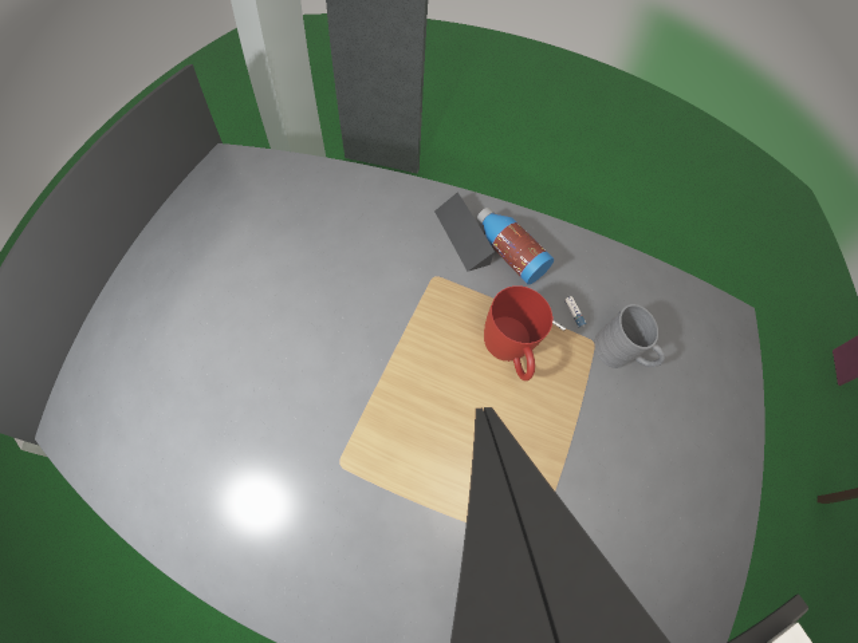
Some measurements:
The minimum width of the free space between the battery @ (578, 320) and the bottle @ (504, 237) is 2.1 inches.
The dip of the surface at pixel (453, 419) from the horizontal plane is 0°.
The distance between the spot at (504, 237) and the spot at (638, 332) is 10.0 inches.
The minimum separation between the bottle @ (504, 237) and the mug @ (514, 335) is 2.1 inches.
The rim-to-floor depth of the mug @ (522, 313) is 3.0 inches.
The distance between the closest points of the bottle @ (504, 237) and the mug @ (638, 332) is 5.0 inches.
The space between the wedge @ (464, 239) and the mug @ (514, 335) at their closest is 3.5 inches.
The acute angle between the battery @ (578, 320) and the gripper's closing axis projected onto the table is 73°.
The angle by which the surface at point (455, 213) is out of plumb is 49°.
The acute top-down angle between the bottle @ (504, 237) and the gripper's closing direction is 56°.
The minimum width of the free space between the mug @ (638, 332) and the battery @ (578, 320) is 0.9 inches.
